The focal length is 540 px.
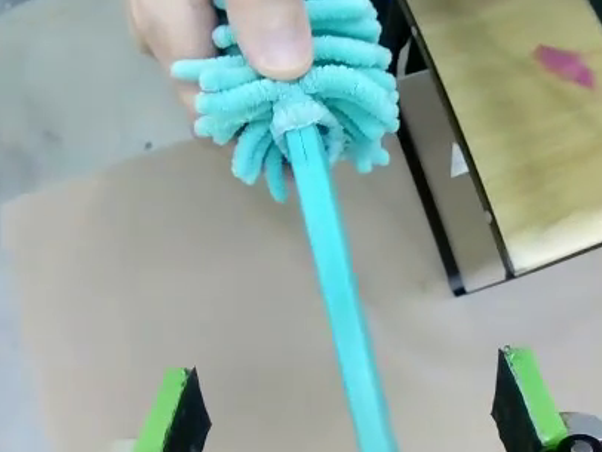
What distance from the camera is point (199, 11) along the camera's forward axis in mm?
148

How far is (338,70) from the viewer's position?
145 mm

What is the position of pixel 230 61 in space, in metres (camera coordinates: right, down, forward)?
(-0.020, -0.046, 0.145)

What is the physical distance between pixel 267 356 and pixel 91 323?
0.16m

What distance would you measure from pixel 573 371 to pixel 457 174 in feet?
0.67

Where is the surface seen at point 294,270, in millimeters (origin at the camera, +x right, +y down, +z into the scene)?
(-6, 38, 454)

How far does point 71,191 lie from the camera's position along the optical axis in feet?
1.59

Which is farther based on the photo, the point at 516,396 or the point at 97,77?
the point at 97,77

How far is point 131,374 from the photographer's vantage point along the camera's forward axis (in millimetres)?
446

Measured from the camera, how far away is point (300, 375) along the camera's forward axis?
17.15 inches

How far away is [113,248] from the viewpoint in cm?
47.0

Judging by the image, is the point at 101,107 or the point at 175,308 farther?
the point at 101,107

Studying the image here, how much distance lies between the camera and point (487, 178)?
294 millimetres

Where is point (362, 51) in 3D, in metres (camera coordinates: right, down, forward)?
(0.018, -0.051, 0.150)

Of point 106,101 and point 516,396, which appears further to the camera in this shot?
point 106,101

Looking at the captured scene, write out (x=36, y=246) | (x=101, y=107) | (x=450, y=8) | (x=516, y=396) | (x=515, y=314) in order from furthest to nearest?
(x=101, y=107), (x=36, y=246), (x=515, y=314), (x=450, y=8), (x=516, y=396)

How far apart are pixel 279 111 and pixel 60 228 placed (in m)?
0.40

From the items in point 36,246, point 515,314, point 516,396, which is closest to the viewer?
point 516,396

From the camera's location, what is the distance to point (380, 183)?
46.3 centimetres

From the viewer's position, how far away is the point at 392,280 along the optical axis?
0.45 metres

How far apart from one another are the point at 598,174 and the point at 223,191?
30.8cm

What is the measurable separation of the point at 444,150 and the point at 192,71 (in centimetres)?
35.7

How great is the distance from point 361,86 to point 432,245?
32.1 centimetres
